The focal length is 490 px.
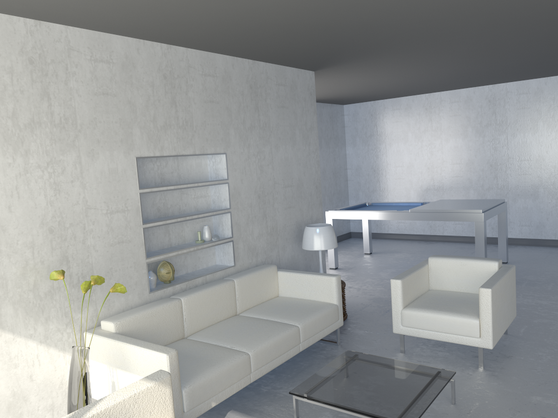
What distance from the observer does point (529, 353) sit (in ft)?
12.2

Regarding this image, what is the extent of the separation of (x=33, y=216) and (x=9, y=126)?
20.8 inches

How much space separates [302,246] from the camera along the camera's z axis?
15.5ft

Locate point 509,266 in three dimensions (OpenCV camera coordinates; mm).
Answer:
(1864, 469, 3982)

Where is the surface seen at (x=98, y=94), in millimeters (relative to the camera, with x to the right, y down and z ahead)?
(-1180, -750, 3222)

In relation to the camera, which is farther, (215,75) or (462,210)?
(462,210)

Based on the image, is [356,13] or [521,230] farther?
[521,230]

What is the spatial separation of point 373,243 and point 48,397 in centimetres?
646

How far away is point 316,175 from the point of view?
534 cm

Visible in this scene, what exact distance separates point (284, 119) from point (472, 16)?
6.44ft

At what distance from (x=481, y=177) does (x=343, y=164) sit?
2.42m

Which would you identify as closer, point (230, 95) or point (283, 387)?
point (283, 387)

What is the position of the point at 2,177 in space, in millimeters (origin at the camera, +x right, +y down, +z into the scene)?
(-1541, -175, 2744)

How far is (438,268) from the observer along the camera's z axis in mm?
4212

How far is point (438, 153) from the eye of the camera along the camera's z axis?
323 inches

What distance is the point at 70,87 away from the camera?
10.0 feet

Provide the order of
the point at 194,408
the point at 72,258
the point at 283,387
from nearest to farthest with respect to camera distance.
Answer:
the point at 194,408 < the point at 72,258 < the point at 283,387

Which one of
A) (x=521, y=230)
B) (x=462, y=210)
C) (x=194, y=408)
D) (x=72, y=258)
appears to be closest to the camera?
(x=194, y=408)

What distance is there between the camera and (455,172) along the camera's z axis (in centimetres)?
808

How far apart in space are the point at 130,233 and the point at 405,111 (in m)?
6.24

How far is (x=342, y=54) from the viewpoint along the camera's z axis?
4.51 metres

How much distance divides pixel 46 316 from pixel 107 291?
426 millimetres

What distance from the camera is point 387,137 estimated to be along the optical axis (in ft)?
28.5
